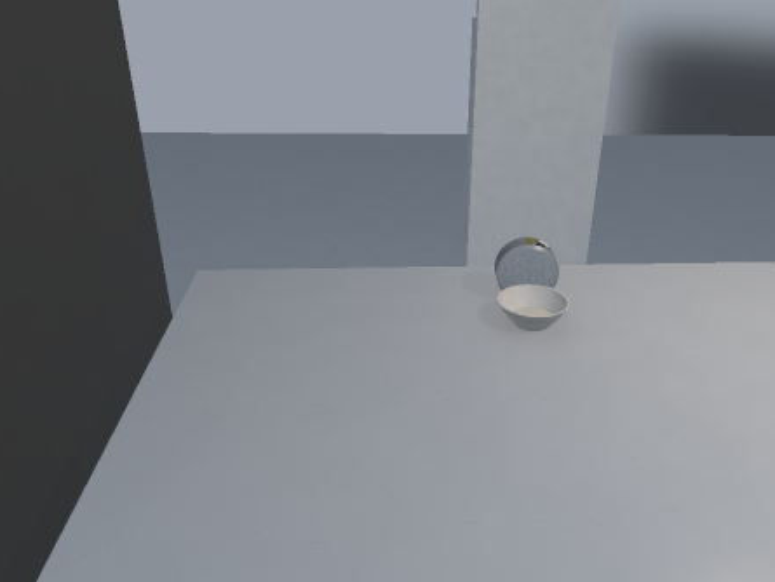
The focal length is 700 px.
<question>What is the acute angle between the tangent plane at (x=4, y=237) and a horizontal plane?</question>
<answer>90°</answer>
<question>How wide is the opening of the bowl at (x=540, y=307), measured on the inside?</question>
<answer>0.09 m</answer>
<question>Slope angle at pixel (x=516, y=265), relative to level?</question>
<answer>90°</answer>
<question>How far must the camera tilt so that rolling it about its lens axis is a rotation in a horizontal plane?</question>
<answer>64°</answer>
